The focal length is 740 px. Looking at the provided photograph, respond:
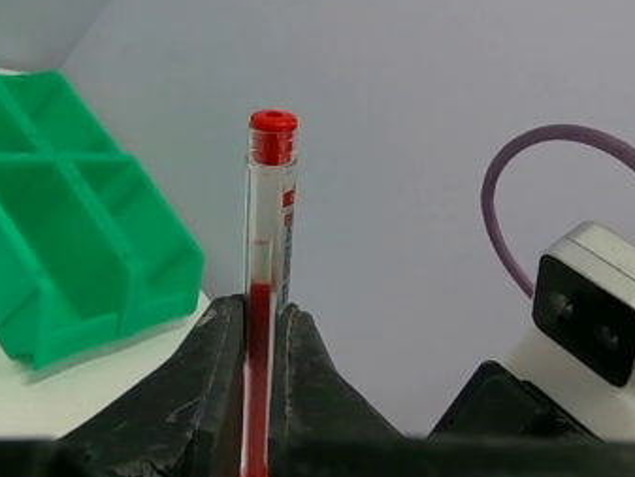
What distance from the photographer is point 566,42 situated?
29.45 inches

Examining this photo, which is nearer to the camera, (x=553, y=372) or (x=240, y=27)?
(x=553, y=372)

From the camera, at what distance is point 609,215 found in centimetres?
74.9

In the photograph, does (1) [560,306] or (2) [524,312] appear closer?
(1) [560,306]

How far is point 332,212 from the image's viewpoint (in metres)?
0.860

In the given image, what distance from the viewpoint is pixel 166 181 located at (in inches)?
37.11

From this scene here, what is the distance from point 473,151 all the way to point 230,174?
0.295m

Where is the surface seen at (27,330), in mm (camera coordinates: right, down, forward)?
(-228, 72, 571)

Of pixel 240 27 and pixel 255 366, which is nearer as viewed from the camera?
pixel 255 366

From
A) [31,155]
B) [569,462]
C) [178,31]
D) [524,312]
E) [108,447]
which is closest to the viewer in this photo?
[569,462]

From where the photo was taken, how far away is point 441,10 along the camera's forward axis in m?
0.791

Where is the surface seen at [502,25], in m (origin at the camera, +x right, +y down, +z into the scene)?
(0.191, -0.220, 0.771)

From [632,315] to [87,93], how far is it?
2.877 feet

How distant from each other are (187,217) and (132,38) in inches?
9.52

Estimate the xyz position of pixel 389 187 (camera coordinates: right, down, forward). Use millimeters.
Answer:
(79, -57, 832)

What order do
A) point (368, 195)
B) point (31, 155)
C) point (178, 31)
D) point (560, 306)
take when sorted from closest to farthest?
point (560, 306) < point (31, 155) < point (368, 195) < point (178, 31)

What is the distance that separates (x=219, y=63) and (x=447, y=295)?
1.274 ft

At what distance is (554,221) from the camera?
76.9 cm

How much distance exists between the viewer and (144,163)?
3.125ft

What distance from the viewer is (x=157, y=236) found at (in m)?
0.786

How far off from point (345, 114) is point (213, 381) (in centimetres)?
76.1

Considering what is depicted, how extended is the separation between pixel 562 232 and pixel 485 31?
0.224 meters

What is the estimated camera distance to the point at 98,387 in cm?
64.3
